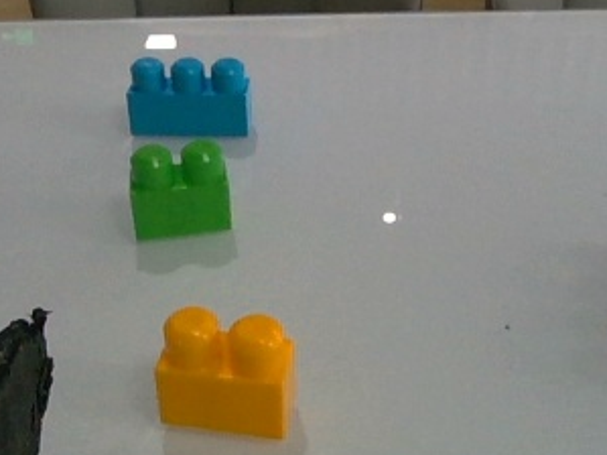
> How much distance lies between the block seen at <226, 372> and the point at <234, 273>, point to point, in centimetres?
about 13.0 cm
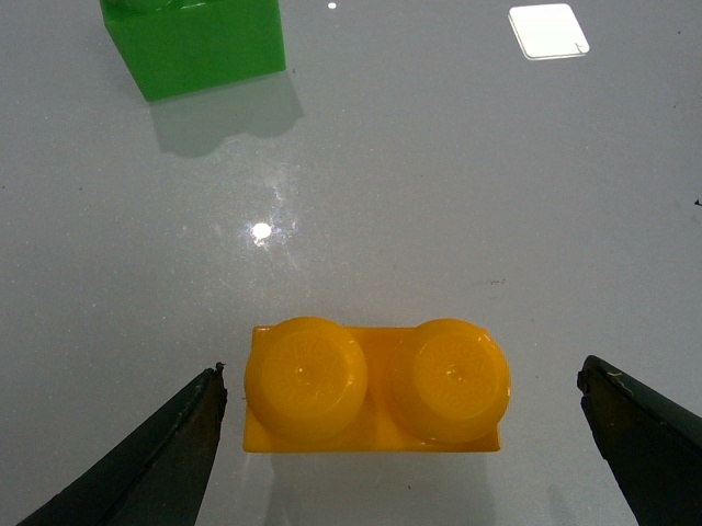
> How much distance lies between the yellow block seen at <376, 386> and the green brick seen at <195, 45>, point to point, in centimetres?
about 14.9 cm
